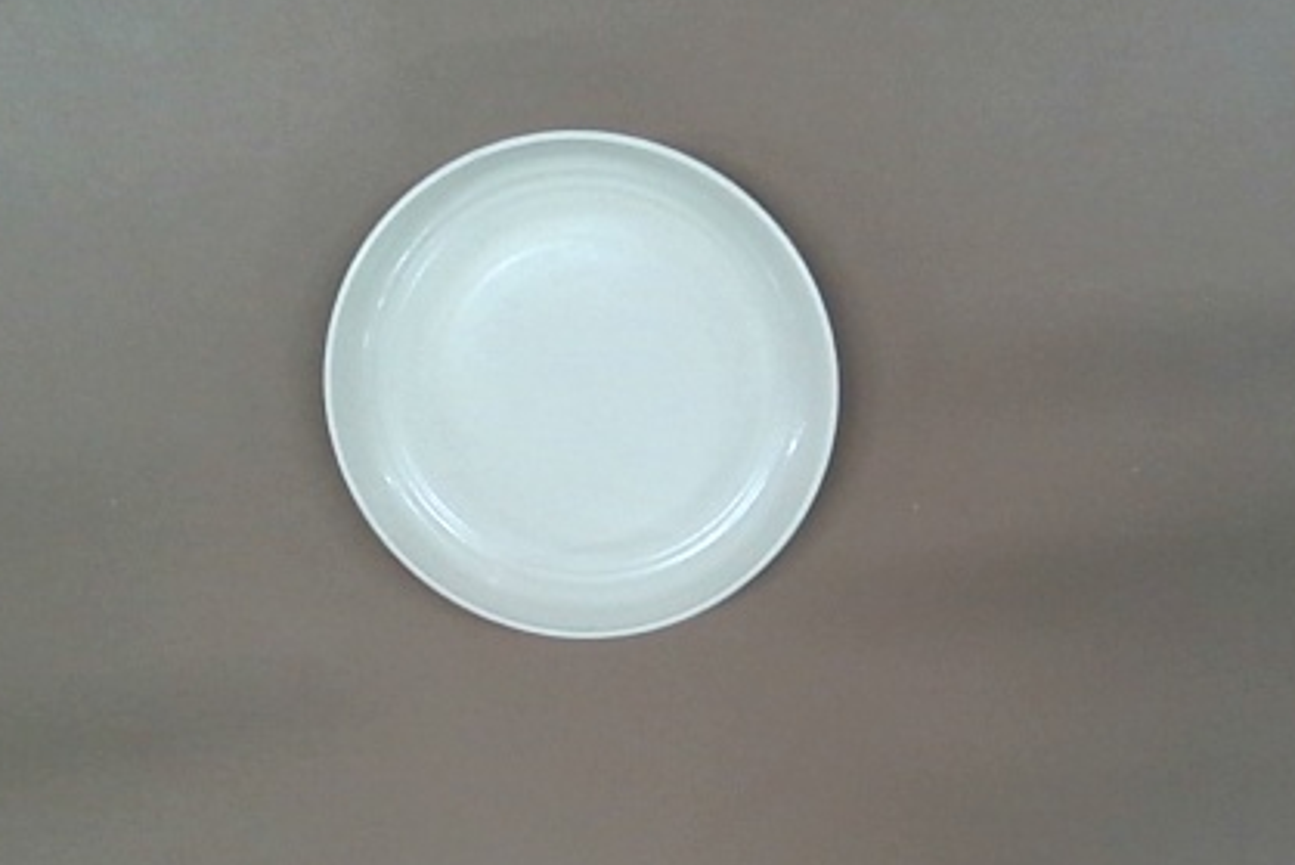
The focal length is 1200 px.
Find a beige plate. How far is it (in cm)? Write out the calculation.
Pixel: (587, 382)
Endpoints: (323, 385), (841, 385)
Size in pixels = 841 - 323 = 518 px
Actual size ≈ 19.9 cm
Depth = focal length × actual size / size in pixels = 1200 × 19.9 / 518 = 46.1 cm
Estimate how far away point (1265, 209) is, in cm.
46.8
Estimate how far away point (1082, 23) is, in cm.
44.5
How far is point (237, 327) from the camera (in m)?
0.475
